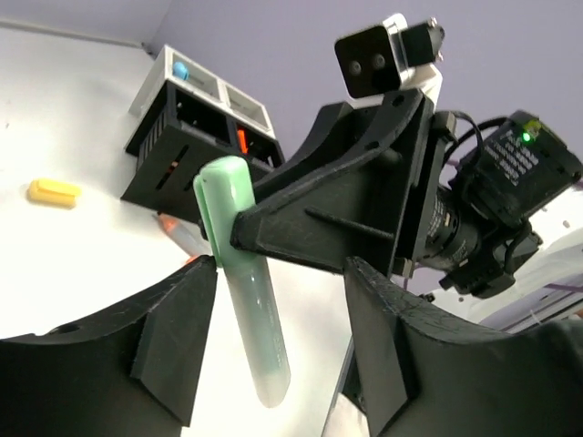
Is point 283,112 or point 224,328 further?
point 283,112

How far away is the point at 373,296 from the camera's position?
0.322 ft

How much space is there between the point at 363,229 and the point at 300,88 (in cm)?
64.9

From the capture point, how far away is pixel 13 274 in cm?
30.7

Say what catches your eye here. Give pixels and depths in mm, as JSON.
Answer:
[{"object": "green marker", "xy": [251, 319], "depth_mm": 153}]

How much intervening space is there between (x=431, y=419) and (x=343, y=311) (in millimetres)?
570

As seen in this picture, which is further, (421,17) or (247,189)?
(421,17)

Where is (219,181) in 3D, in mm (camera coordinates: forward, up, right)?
(135, 16, -28)

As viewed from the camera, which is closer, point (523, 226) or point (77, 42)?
point (523, 226)

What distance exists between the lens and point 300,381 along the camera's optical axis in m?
0.447

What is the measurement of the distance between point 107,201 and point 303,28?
20.53 inches

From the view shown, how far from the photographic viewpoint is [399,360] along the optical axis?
0.075m

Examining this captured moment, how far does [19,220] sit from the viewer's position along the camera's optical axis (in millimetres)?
342

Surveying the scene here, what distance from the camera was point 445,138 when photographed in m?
0.187

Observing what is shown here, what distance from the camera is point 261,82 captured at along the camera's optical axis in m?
0.774

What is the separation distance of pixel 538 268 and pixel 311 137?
1.201 ft

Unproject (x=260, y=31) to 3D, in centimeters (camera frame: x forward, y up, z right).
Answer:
(73.9, 40.2, -6.9)

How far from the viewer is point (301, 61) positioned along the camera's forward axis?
73.3 centimetres
